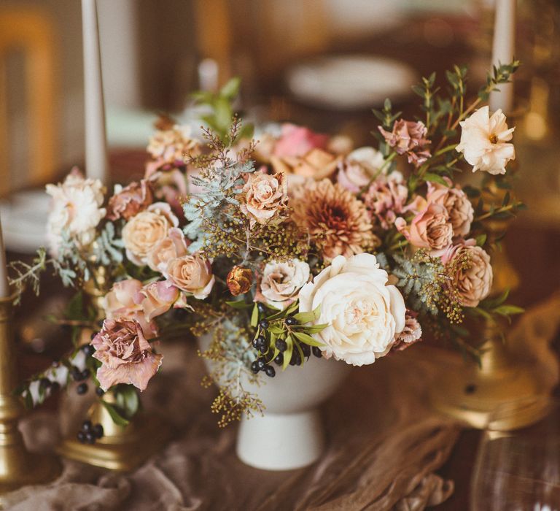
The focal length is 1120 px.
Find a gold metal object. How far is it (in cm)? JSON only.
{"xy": [494, 373], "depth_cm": 121.5}
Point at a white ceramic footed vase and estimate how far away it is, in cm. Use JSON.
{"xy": [287, 413], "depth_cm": 106.3}
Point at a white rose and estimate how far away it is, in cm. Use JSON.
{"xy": [355, 309], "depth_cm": 91.5}
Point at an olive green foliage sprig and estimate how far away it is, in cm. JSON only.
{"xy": [283, 333], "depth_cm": 93.4}
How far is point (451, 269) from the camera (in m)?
0.96
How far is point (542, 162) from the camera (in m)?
1.75
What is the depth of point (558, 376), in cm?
125.0
